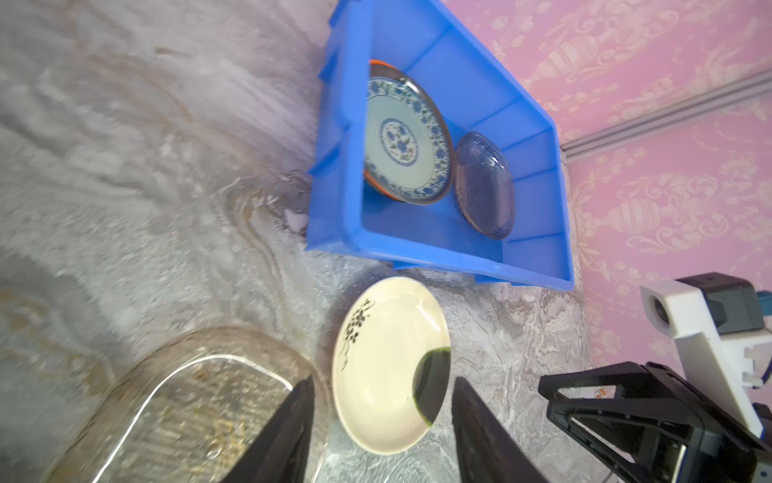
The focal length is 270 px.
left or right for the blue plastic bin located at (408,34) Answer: Right, that's it.
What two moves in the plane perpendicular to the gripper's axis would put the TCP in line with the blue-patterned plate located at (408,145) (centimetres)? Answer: Move 3 centimetres to the right and 4 centimetres up.
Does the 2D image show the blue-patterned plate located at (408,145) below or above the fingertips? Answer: The blue-patterned plate located at (408,145) appears above the fingertips in the 2D image.
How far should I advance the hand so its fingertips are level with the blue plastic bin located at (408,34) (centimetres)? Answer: Roughly 28 centimetres ahead of the tips.
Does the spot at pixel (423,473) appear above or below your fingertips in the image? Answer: The spot at pixel (423,473) appears below the fingertips in the image.
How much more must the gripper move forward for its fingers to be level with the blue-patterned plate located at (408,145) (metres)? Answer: 0.26 metres forward.
